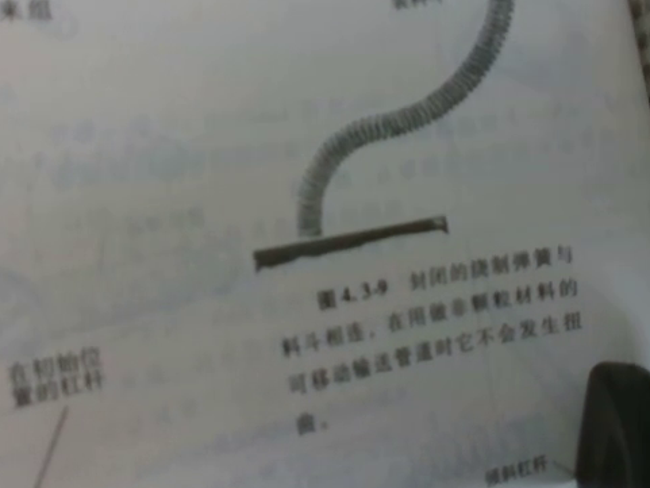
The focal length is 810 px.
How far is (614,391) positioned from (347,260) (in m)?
0.037

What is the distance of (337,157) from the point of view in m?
0.106

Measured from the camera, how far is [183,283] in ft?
0.340

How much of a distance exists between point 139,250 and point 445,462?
0.051 m

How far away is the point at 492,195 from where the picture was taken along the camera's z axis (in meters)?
0.115

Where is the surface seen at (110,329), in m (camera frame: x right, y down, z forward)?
(-0.027, 0.011, 0.102)

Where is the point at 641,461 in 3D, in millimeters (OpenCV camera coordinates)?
(33, 23, 86)

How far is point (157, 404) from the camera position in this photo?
0.338ft

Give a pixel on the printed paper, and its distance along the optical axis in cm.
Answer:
[306,162], 10.5 cm

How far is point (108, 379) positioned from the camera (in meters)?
0.101

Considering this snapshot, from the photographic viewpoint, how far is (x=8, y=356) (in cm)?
9.8

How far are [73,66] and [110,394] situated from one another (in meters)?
0.041

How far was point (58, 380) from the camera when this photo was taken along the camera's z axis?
100 mm

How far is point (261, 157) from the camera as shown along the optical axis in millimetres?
104
